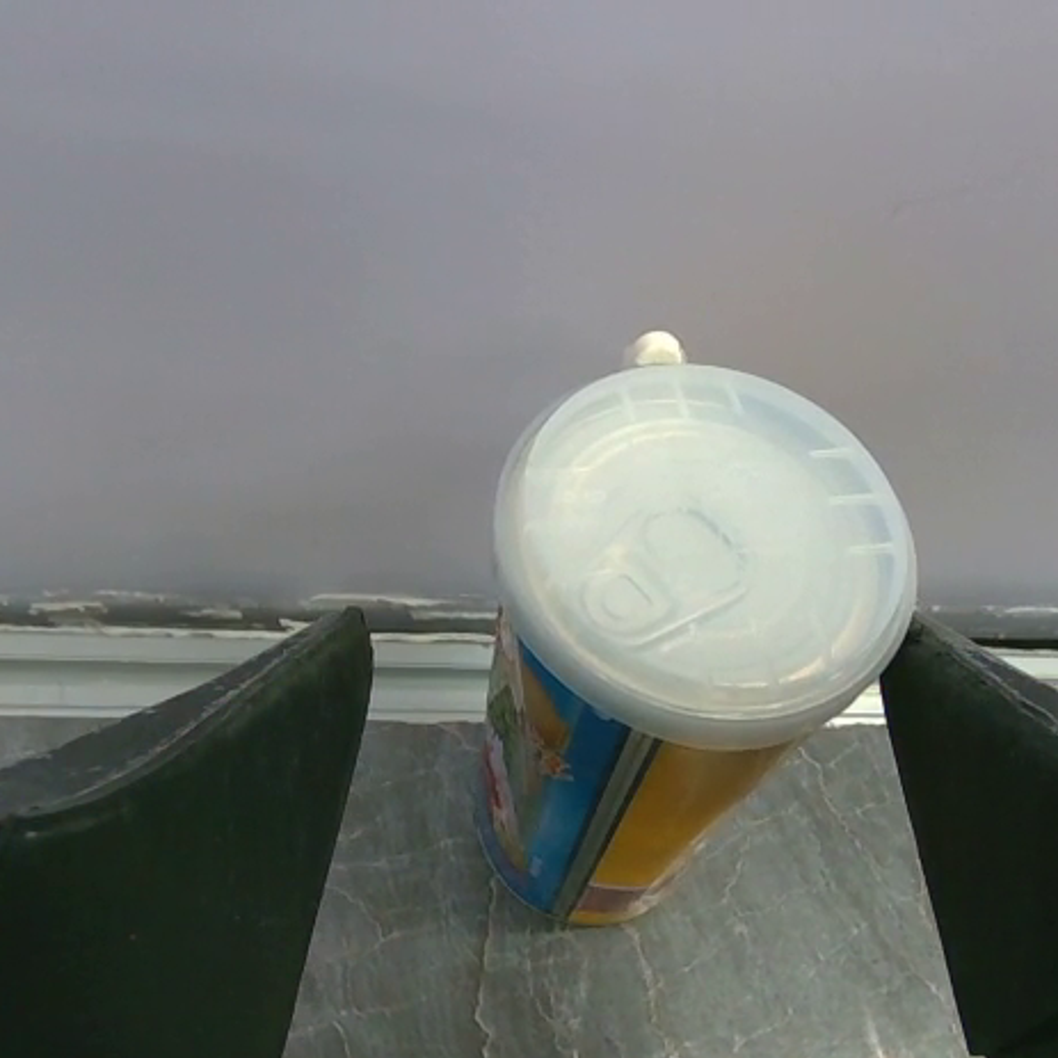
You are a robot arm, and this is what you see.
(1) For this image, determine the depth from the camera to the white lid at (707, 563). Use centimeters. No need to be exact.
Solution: 13
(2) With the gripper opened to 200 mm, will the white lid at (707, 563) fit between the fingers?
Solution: Yes.
